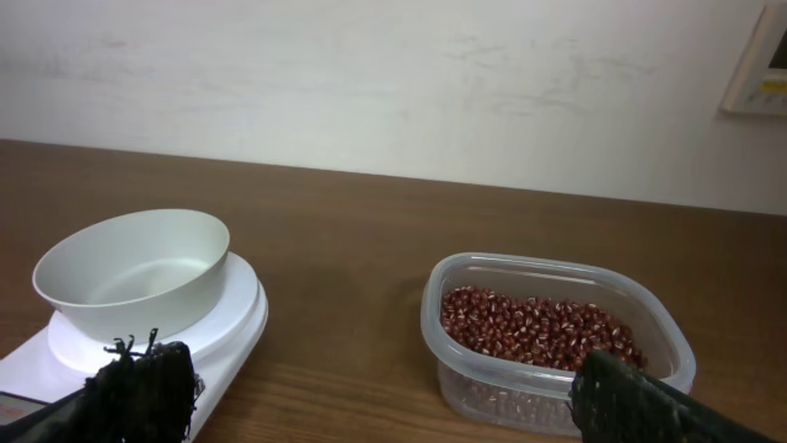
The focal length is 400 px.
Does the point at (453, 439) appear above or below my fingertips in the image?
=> The point at (453, 439) appears below the fingertips in the image.
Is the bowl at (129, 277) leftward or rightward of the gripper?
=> Confirmed: left.
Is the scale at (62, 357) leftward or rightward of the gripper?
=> Confirmed: left.
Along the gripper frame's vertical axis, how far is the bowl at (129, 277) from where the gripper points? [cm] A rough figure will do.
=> Move the gripper 10 centimeters down.
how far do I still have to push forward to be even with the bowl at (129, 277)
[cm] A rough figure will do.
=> Looks like 20 centimeters.
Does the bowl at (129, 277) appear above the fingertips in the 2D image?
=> Yes.
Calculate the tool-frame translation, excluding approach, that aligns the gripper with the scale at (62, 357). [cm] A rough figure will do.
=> Move 22 centimeters left and 12 centimeters down.
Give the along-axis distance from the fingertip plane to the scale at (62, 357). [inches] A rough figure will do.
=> Estimated 5 inches.
